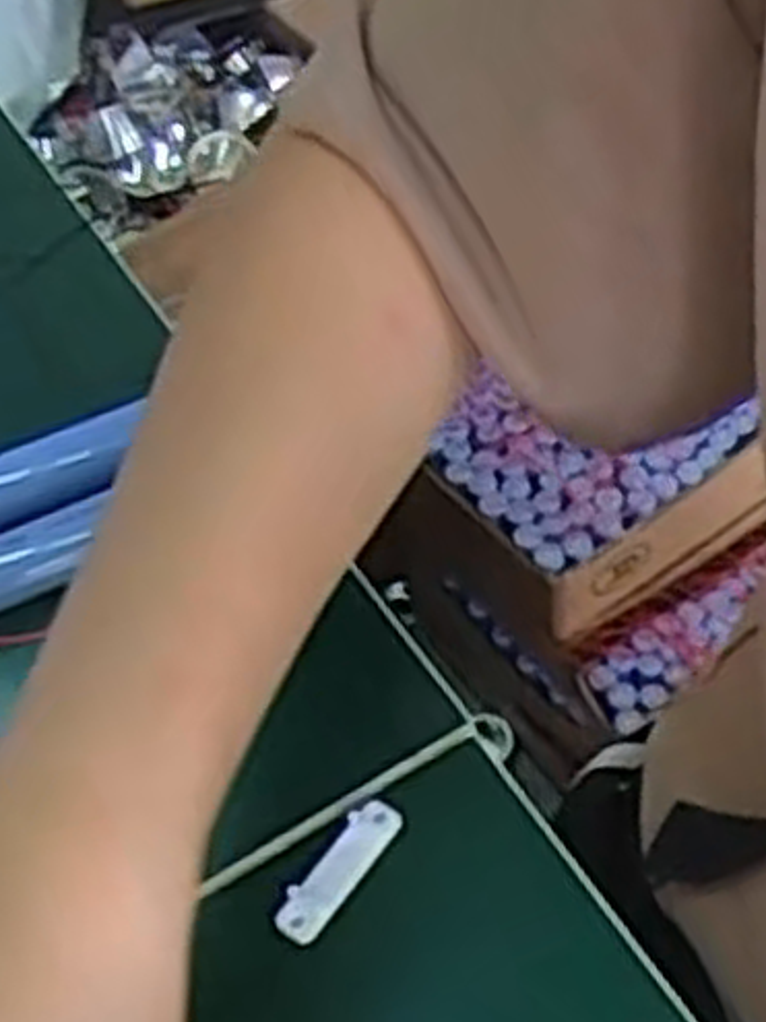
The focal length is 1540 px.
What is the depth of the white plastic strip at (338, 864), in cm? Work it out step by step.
Opposite edges: (391, 805), (283, 938)
True size ≈ 3.9 cm
Apparent size = √((391 − 283)² + (938 − 805)²) = 171 px
Depth = focal length × true size ÷ apparent size = 1540 × 3.9 ÷ 171 = 35.1 cm
